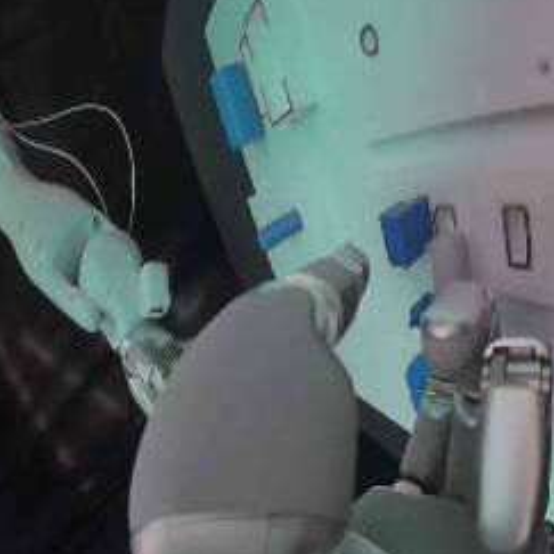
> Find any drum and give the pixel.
No drum in this image
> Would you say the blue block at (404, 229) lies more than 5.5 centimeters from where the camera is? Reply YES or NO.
YES
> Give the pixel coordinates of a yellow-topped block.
Not found
